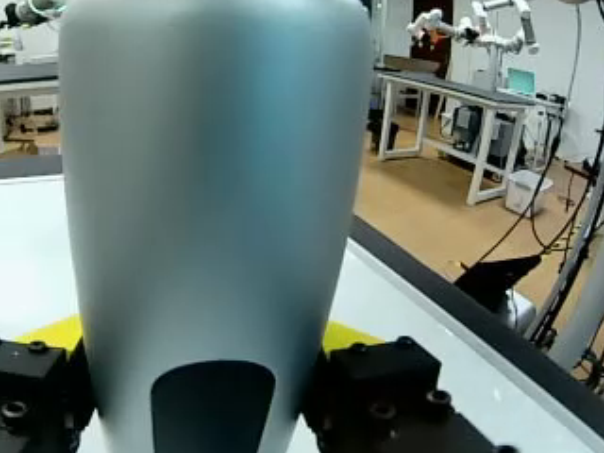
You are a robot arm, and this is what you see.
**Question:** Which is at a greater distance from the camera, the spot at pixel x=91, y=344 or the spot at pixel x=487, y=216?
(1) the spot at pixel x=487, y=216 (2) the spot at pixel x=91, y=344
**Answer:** 1

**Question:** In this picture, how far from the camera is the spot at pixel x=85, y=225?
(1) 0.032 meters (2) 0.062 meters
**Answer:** 2

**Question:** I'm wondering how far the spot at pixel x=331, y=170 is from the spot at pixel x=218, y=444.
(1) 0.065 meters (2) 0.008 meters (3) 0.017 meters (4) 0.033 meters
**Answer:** 1

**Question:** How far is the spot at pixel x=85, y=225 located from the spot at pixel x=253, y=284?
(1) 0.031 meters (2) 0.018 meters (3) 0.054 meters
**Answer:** 1

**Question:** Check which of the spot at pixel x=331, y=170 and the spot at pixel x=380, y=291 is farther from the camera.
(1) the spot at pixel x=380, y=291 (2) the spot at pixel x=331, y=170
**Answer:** 1

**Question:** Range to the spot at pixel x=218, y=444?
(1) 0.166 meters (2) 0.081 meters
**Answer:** 2

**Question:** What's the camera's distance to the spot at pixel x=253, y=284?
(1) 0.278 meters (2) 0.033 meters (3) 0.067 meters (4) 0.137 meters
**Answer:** 3

